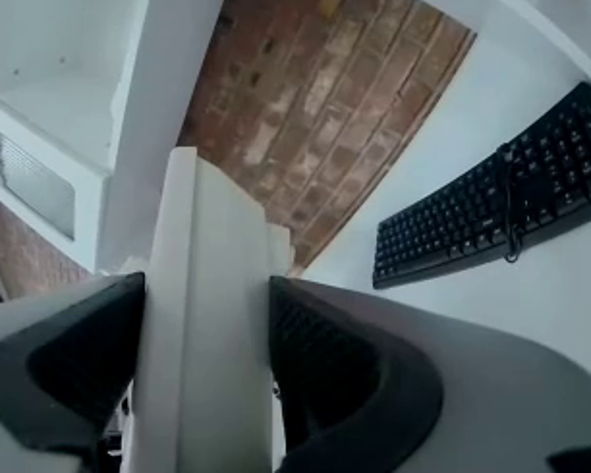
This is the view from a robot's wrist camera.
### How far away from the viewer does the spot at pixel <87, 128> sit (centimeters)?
That's 40.1 centimeters.

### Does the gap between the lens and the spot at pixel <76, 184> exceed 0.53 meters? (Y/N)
N.

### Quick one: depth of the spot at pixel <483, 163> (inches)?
Somewhere near 15.4 inches.

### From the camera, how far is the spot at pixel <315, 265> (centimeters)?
It's 76.9 centimeters away.

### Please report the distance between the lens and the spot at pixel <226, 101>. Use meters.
About 0.585 meters from the camera.

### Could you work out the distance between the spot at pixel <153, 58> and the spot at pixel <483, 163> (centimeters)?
Roughly 47.4 centimeters.

